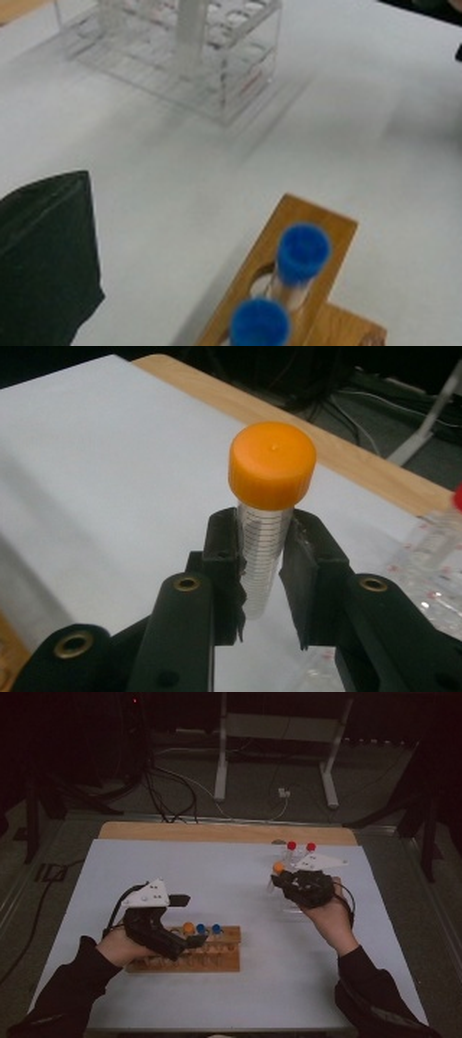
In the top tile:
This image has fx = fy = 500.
<question>How far from the camera would you say pixel (452, 119) is?
(a) 67.7 centimetres
(b) 23.2 centimetres
(c) 39.7 centimetres</question>
<answer>c</answer>
<question>distance pixel (62, 133) and pixel (101, 80)
(a) 2.4 centimetres
(b) 3.9 centimetres
(c) 10.8 centimetres
(d) 6.5 centimetres</question>
<answer>d</answer>
<question>How far apart are pixel (207, 103) and pixel (422, 51) in real space, point to point?
(a) 11.3 centimetres
(b) 45.8 centimetres
(c) 22.8 centimetres
(d) 5.6 centimetres</question>
<answer>c</answer>
<question>How far away does pixel (135, 19) sit from the point where this was shot?
(a) 11.4 centimetres
(b) 20.2 centimetres
(c) 35.7 centimetres
(d) 63.1 centimetres</question>
<answer>c</answer>
<question>how far between pixel (135, 19) and pixel (452, 119)
(a) 49.4 centimetres
(b) 26.2 centimetres</question>
<answer>b</answer>
